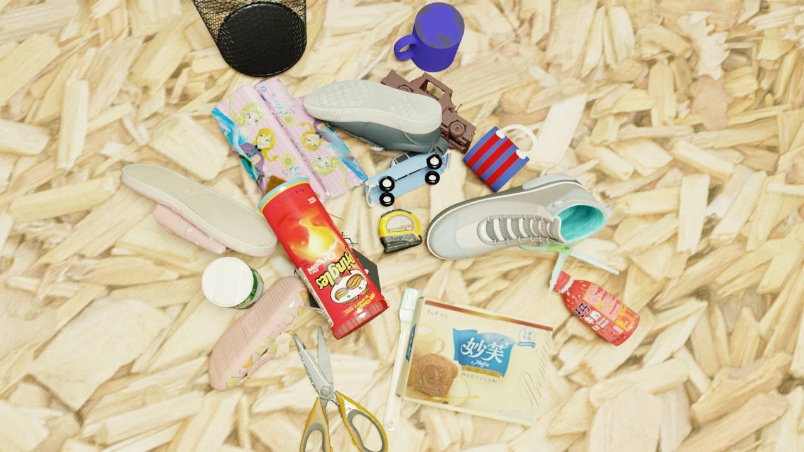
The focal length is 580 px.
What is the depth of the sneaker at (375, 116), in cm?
89.3
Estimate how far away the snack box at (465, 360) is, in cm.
85.9
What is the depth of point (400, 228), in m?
0.881
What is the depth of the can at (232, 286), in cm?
82.1
